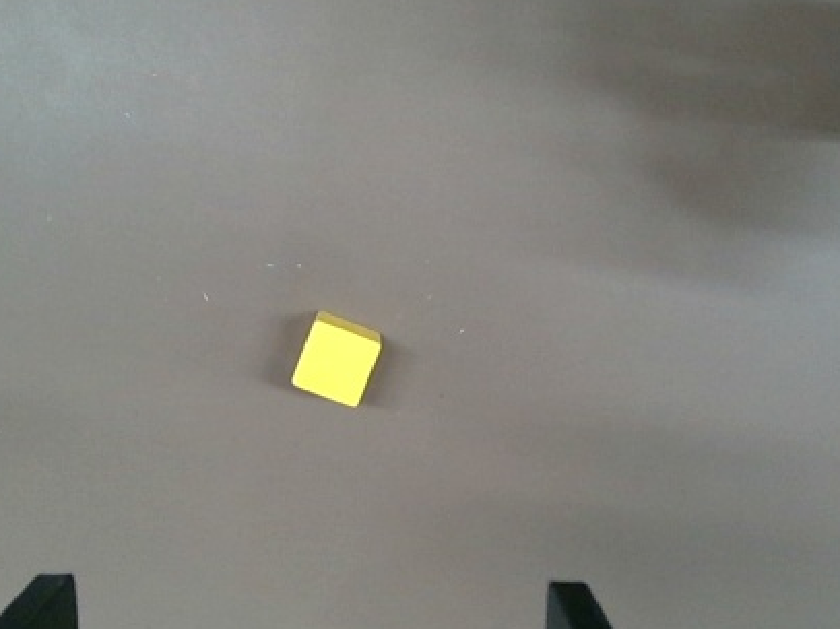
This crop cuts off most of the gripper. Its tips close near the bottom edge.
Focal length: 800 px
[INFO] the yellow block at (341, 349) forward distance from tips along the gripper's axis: 39.2 cm
